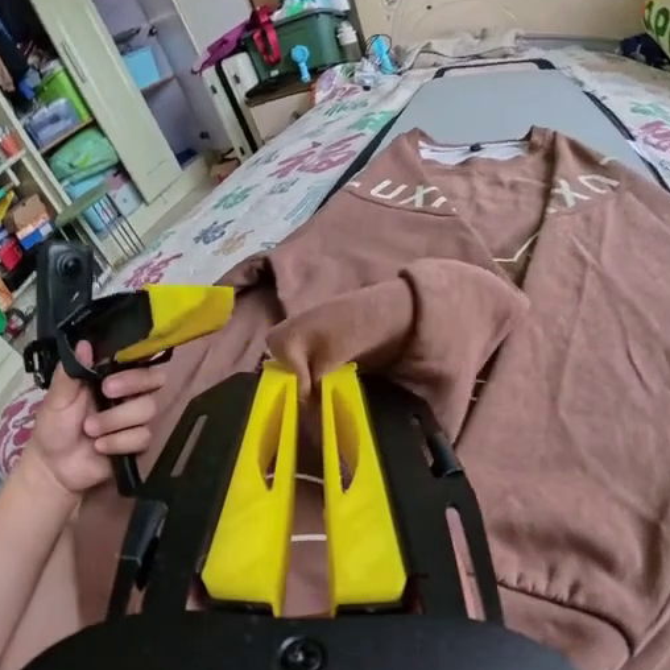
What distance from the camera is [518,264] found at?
1.107 feet

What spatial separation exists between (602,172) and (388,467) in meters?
0.522

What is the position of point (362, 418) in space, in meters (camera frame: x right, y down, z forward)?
(0.007, 0.021, 0.093)

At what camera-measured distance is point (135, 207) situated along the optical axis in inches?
91.37

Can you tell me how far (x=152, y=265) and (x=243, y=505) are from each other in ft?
2.276

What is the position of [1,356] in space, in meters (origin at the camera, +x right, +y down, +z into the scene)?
(-1.847, 0.074, 1.553)

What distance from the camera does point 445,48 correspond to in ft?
4.558

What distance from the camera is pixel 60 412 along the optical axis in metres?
0.214

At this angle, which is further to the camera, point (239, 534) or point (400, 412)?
point (400, 412)

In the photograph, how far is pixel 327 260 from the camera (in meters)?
0.428

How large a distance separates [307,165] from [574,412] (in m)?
0.748

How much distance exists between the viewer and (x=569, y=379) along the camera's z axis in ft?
0.784

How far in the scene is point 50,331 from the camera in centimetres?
21.0

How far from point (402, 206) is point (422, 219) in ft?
0.150

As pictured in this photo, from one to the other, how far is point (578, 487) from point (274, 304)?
1.075 feet

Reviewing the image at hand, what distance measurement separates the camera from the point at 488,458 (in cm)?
21.6

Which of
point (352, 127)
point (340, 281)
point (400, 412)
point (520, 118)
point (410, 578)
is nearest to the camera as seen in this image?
point (410, 578)

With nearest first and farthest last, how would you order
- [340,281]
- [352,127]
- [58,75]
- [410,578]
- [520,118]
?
[410,578] → [340,281] → [520,118] → [352,127] → [58,75]

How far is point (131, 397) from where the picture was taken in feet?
0.746

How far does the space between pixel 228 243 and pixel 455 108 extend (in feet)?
2.061

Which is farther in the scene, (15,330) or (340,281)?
(15,330)

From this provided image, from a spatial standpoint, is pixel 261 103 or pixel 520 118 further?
pixel 261 103

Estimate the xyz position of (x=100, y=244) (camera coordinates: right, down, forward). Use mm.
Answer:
(-1483, -611, 2067)
